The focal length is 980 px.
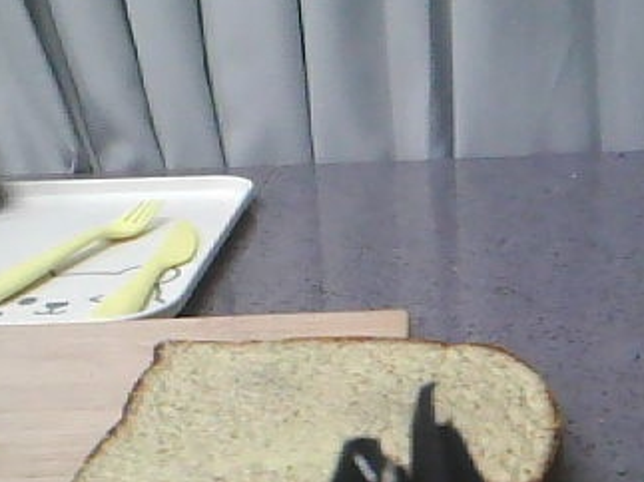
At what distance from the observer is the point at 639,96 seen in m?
0.749

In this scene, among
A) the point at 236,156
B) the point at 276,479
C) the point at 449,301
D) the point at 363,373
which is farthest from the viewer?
the point at 236,156

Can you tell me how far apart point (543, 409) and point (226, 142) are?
20.73 inches

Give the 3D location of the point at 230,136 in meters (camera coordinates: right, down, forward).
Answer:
(-0.073, -0.084, 0.791)

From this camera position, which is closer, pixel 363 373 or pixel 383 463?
pixel 383 463

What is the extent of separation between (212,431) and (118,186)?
0.425m

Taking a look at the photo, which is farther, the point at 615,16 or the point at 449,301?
the point at 615,16

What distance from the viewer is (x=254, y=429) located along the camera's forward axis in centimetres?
30.9

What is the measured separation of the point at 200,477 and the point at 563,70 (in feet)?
1.804

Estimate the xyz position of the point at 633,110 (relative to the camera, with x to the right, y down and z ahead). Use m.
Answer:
(0.243, -0.102, 0.754)

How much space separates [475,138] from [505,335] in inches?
14.02

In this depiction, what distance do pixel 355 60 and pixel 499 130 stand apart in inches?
4.95

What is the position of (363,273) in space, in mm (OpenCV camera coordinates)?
(23, 18, 539)

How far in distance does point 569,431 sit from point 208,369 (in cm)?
13.4

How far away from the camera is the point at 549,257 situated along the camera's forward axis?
54.2 centimetres

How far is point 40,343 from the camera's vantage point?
0.431m

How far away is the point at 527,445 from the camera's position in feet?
0.945

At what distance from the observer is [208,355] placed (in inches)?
14.37

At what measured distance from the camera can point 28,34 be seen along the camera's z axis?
0.760 metres

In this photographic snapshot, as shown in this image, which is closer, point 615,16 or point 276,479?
point 276,479

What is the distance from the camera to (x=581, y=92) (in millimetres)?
753

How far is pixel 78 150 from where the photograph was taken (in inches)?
31.54

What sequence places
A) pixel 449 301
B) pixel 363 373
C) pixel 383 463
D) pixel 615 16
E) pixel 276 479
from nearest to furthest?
pixel 383 463 < pixel 276 479 < pixel 363 373 < pixel 449 301 < pixel 615 16
